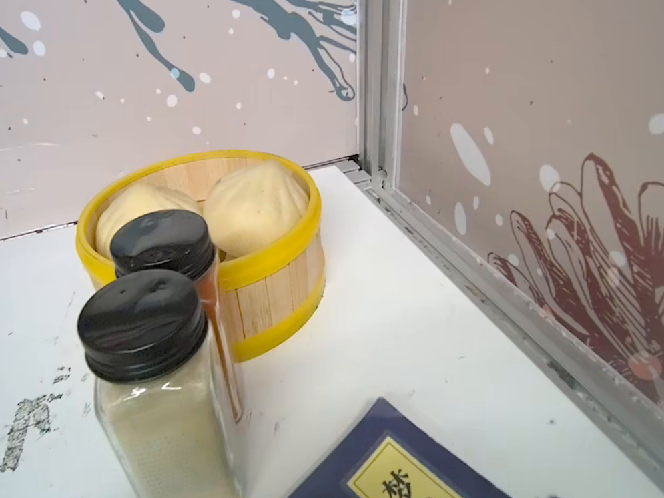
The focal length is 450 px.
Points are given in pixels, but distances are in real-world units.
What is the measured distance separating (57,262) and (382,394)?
0.962ft

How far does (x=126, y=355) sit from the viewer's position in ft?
0.471

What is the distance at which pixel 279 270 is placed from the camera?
263 mm

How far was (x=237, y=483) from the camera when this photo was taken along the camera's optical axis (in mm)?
198

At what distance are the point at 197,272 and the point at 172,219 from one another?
29 millimetres

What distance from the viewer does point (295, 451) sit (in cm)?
22.7

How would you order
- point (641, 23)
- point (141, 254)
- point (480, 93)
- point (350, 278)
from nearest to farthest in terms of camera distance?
point (141, 254) < point (641, 23) < point (350, 278) < point (480, 93)

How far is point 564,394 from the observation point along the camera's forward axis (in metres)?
0.277

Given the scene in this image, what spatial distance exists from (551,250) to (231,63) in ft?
1.108

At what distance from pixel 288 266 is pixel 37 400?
0.166 m

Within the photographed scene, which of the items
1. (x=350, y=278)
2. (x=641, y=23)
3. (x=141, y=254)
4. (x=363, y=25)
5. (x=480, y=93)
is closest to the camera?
(x=141, y=254)

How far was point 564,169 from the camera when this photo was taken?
32.1 cm

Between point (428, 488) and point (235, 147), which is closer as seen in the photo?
point (428, 488)

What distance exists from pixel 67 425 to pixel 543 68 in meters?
0.365

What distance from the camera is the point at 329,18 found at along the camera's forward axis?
47.4 centimetres

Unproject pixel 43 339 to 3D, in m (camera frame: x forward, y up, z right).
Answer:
(0.294, -0.058, -0.198)

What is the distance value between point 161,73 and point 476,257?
346 mm

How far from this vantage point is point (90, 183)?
0.450 metres

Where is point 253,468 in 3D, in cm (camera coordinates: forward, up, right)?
(22.0, -10.3, -4.0)

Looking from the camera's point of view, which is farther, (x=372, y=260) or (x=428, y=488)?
(x=372, y=260)

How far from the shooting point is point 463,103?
1.330 ft

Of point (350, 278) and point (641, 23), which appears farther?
point (350, 278)

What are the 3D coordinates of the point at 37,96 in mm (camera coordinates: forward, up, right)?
(403, 129, -270)
